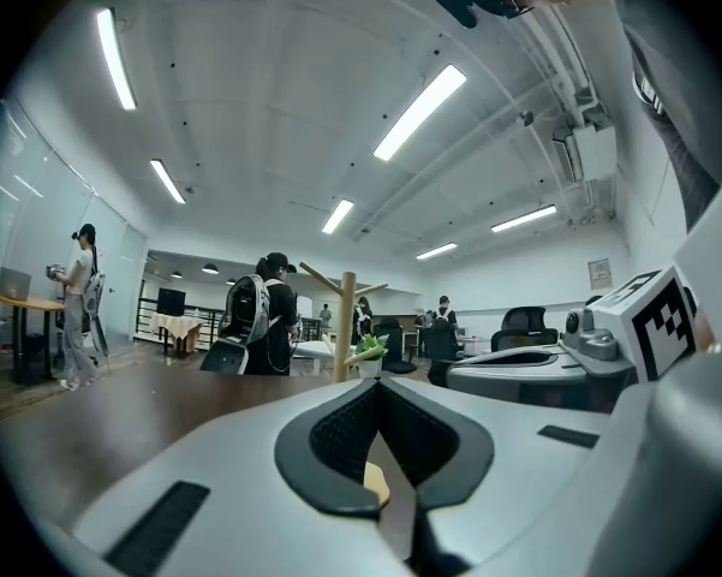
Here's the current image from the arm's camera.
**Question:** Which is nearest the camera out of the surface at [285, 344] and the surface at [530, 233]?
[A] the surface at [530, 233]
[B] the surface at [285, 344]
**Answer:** [B]

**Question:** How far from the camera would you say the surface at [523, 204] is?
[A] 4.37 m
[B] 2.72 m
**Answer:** [B]

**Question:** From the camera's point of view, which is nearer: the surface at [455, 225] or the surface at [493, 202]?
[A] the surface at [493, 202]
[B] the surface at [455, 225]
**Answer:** [A]

